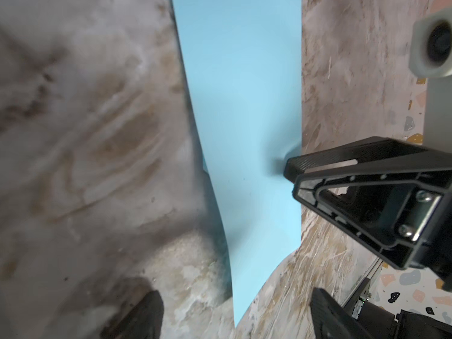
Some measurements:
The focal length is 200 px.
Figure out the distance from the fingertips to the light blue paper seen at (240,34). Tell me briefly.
Looks like 5.0 in.
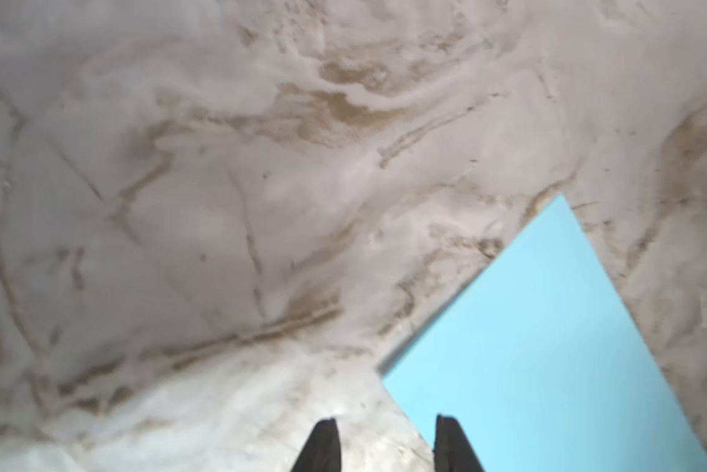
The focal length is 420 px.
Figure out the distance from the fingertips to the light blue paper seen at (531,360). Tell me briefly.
Looks like 3.6 in.
